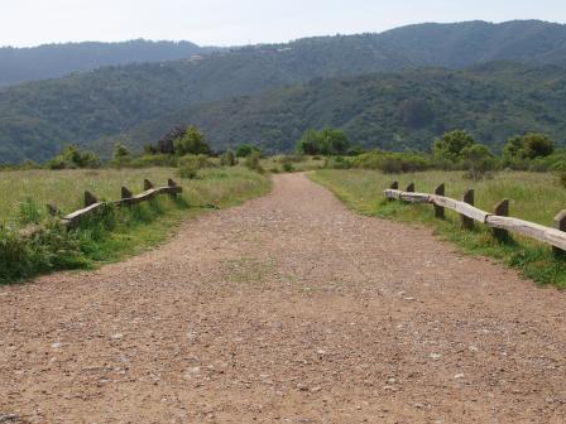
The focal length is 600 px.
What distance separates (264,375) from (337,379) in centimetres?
60

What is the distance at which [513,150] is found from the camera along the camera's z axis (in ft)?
245

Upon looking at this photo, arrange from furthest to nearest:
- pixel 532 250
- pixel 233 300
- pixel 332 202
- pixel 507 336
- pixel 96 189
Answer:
pixel 332 202 > pixel 96 189 > pixel 532 250 > pixel 233 300 > pixel 507 336

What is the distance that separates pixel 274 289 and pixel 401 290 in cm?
168

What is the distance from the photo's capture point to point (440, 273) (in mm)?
9158

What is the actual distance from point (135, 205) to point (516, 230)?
8.75 meters

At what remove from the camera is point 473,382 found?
191 inches

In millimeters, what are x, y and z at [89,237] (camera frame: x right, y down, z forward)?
(-3352, 448, 10510)

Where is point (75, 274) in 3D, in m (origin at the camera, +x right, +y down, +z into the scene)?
(-3.01, 0.91, 8.82)

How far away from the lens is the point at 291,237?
42.0 feet

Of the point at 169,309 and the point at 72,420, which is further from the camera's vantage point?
the point at 169,309

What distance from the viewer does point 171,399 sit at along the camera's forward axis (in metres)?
4.48

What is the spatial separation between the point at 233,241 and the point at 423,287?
4910 mm

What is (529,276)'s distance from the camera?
8731 mm

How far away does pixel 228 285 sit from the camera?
821 cm

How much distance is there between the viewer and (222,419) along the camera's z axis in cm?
416

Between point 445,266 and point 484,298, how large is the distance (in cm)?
204

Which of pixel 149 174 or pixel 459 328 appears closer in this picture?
pixel 459 328

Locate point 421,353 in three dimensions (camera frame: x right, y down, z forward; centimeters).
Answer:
(127, 131, 552)

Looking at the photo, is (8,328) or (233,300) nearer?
(8,328)

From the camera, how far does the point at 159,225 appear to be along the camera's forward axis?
561 inches

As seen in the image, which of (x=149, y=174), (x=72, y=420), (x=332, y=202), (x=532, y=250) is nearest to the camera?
(x=72, y=420)

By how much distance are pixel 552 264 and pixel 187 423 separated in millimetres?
6562
